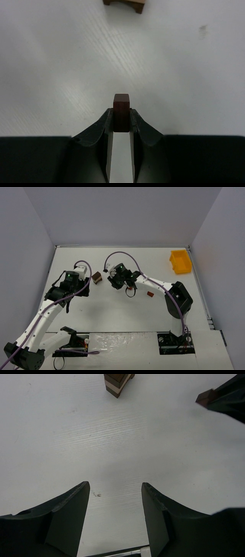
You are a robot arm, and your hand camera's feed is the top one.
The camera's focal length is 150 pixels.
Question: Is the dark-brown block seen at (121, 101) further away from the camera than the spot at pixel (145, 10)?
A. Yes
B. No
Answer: B

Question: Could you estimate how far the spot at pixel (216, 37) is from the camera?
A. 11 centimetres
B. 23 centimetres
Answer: B

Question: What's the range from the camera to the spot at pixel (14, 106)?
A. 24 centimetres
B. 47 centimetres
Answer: A

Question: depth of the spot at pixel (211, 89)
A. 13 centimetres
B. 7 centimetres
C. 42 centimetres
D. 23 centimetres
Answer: D

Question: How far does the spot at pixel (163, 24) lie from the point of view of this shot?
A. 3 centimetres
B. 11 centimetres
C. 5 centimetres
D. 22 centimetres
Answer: D

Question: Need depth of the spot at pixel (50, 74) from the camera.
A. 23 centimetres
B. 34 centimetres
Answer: A

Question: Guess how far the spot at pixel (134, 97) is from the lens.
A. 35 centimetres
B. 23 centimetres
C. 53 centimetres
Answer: B

